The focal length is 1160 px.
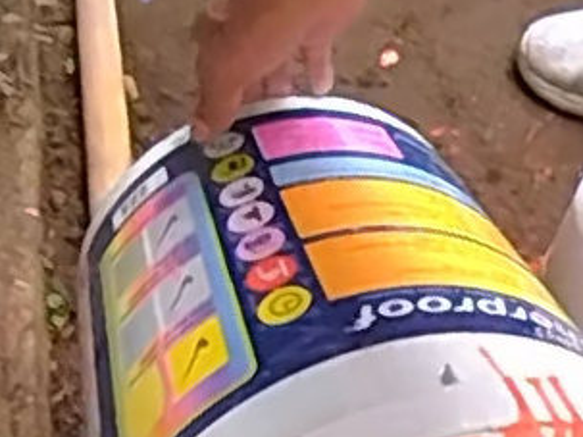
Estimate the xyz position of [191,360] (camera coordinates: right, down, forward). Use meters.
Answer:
(-0.045, 0.064, 0.524)

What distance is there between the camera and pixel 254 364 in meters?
0.50

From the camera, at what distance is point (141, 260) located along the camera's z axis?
0.62 meters

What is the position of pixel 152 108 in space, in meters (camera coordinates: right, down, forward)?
(-0.118, -0.094, 0.995)

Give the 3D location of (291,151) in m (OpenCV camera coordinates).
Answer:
(0.000, -0.037, 0.639)

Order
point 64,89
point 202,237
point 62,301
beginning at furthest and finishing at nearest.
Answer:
1. point 64,89
2. point 62,301
3. point 202,237

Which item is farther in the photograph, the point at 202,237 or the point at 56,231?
the point at 56,231

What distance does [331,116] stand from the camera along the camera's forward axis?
26.39 inches

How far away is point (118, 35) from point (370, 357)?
61.2 cm

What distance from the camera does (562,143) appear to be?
948 mm

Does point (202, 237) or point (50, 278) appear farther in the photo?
point (50, 278)

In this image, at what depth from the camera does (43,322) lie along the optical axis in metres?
0.87

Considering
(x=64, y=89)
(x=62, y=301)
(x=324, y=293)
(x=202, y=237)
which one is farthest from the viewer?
(x=64, y=89)

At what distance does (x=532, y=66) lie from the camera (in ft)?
3.20

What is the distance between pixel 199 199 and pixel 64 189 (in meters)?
0.35

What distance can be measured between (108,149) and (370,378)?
1.756ft

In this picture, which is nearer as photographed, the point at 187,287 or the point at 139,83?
the point at 187,287

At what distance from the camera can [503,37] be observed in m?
1.02

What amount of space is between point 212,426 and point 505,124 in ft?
1.80

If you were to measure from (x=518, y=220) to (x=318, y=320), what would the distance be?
443 mm

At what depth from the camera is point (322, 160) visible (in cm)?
62.2

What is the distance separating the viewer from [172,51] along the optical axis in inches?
39.96

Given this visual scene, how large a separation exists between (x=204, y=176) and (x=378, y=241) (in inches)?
4.93
